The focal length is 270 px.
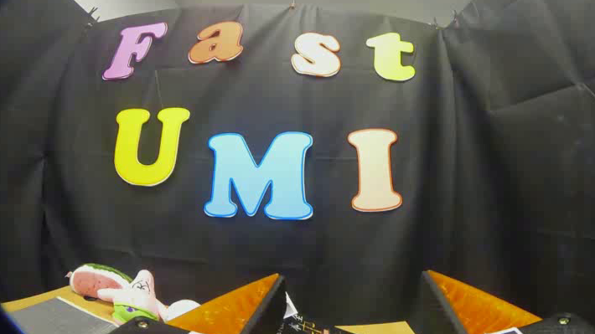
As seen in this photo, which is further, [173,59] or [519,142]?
[173,59]

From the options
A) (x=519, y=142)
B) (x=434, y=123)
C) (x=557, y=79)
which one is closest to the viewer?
(x=557, y=79)

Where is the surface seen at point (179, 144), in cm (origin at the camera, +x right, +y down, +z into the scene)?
(-43.6, -9.3, 94.6)

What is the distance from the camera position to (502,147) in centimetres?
70.0

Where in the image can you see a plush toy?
(129, 292)

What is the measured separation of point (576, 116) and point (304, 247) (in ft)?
3.012

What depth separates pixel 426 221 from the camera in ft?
2.812

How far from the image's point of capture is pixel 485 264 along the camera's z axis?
2.181 feet

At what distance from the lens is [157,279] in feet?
2.682

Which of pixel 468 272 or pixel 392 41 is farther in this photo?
pixel 392 41

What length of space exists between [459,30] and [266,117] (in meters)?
0.964

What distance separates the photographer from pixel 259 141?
93.9cm

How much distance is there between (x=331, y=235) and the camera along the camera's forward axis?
33.47 inches

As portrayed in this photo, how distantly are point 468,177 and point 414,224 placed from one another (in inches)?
10.63

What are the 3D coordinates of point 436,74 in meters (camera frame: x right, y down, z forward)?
(0.567, -0.455, 0.992)

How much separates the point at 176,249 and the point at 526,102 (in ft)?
4.140

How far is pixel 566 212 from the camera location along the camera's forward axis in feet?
1.418

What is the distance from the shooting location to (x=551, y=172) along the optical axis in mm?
500
